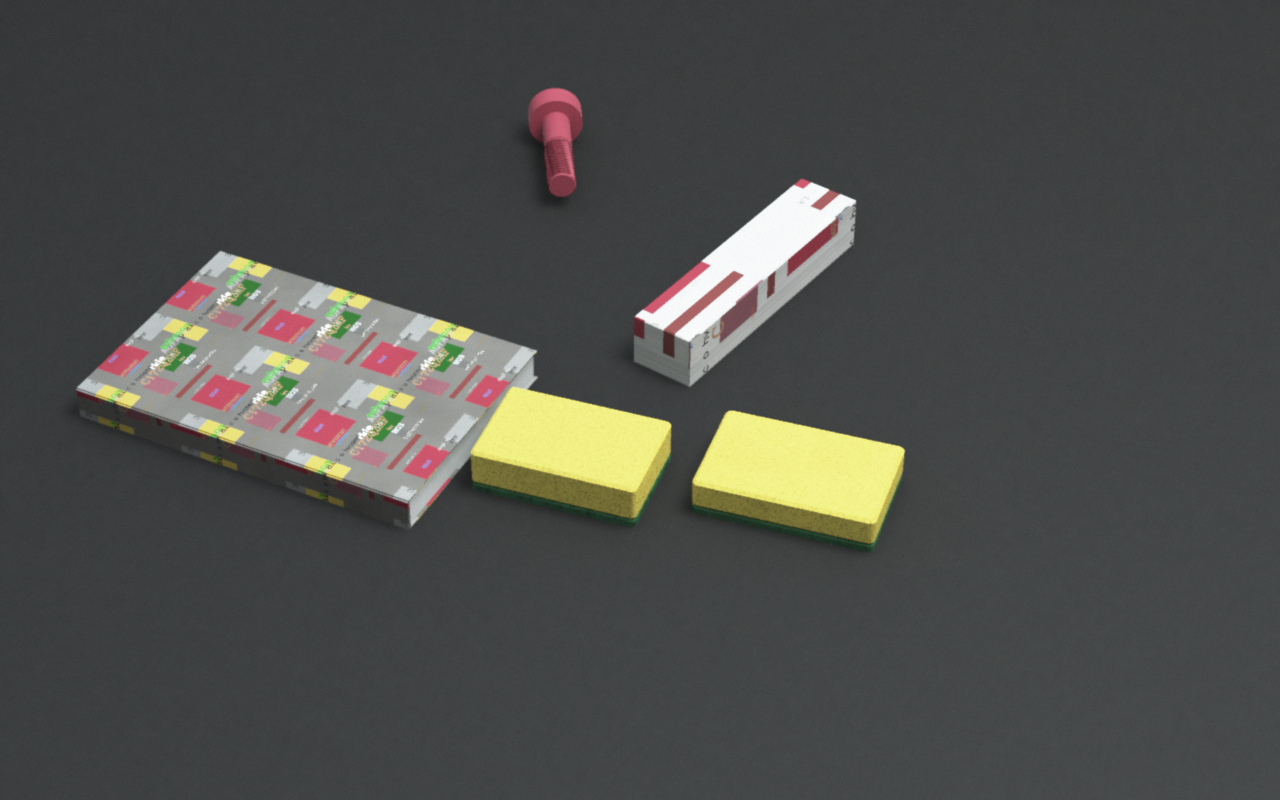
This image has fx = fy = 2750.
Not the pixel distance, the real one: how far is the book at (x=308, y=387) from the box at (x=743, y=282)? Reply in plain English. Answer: ~0.9 ft
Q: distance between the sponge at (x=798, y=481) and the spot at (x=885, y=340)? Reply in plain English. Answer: ~0.6 ft
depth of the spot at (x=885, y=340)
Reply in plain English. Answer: It's about 5.9 ft away.
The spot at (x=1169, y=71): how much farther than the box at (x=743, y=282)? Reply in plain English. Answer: 0.9 ft behind.
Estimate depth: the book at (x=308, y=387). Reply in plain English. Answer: That's 5.6 ft.
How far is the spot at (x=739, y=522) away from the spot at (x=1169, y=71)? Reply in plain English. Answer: I'd say 2.0 ft.
